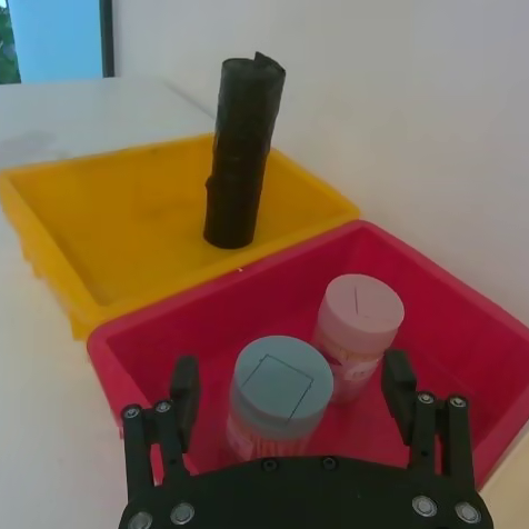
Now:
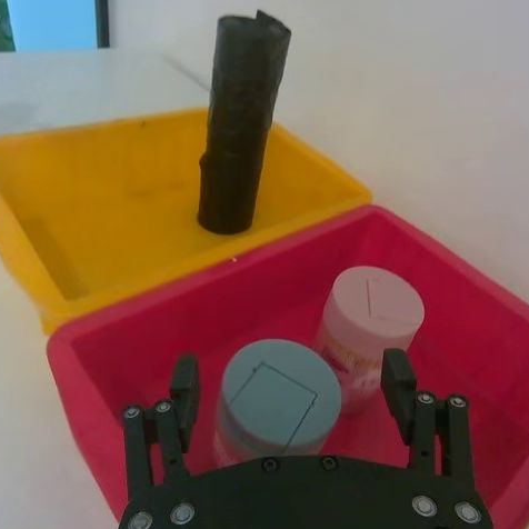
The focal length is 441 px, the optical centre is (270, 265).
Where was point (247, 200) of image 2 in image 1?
[248, 218]
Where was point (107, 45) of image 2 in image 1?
[112, 73]
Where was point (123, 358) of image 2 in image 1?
[147, 356]
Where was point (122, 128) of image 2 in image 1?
[136, 155]
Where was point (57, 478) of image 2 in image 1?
[91, 460]
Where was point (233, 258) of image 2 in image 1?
[240, 269]
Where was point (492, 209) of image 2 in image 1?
[469, 222]
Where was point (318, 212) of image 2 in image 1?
[312, 228]
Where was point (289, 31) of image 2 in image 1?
[284, 71]
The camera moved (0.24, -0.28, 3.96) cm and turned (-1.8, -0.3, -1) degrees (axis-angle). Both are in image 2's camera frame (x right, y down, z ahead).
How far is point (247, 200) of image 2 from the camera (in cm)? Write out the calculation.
In image 1: (248, 218)
Lens distortion: small
Without the rotation = (248, 218) rotated by (1.8, 0.3, 1) degrees = (251, 204)
Parallax in x = 251 - 247 = 4 px, too small to triangulate
Depth ~ 35.6 cm
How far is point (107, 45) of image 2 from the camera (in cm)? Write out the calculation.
In image 1: (112, 73)
Lens distortion: small
Without the rotation = (112, 73) rotated by (1.8, 0.3, 1) degrees = (116, 54)
Parallax in x = 116 - 107 = 9 px, too small to triangulate
Depth ~ 76.6 cm
